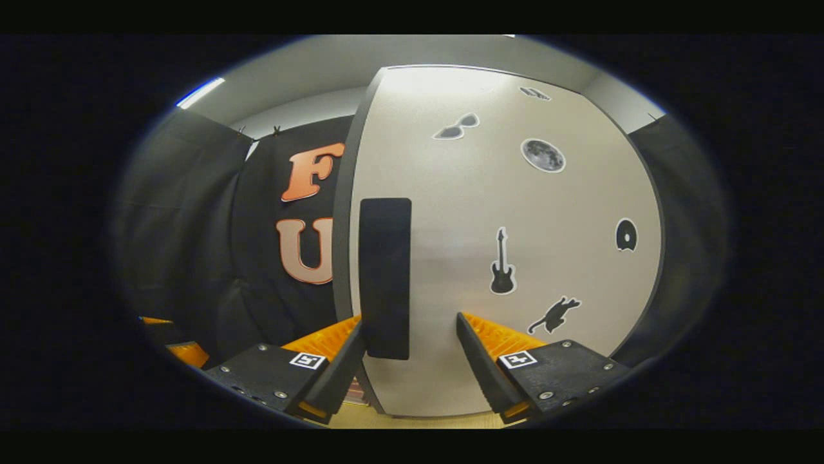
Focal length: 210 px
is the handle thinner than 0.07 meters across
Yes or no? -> Yes
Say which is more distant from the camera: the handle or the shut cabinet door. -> shut cabinet door
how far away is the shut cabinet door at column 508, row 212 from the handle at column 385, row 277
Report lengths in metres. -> 0.105
